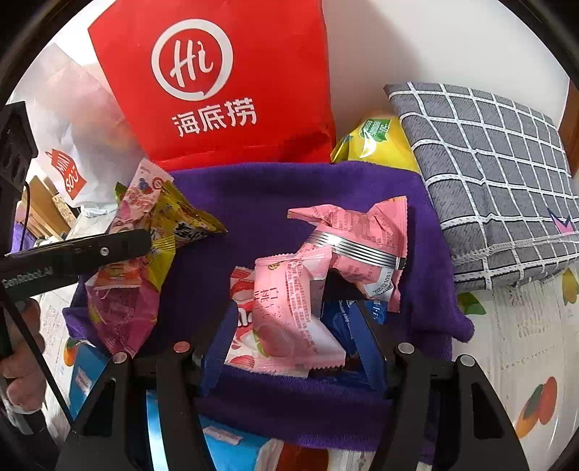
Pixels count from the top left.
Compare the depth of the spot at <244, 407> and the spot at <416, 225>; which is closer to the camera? Comparing how far the spot at <244, 407> and the spot at <416, 225> are from the camera, the nearer is the spot at <244, 407>.
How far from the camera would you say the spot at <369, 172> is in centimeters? The range from the camera to the spot at <369, 172> is 18.3 cm.
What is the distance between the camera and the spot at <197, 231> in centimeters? The estimated depth of the spot at <197, 231> from the camera is 18.4 cm.
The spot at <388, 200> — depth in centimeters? The spot at <388, 200> has a depth from the camera of 14.4 cm.
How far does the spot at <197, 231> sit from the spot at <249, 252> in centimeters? The straight-line distance between the spot at <249, 252> and the spot at <197, 231> is 5.1 cm.
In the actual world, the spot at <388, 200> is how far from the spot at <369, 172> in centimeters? The direct distance between the spot at <388, 200> and the spot at <369, 172> works out to 5.1 cm.
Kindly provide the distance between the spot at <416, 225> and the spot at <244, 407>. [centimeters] The spot at <416, 225> and the spot at <244, 407> are 17.3 cm apart.
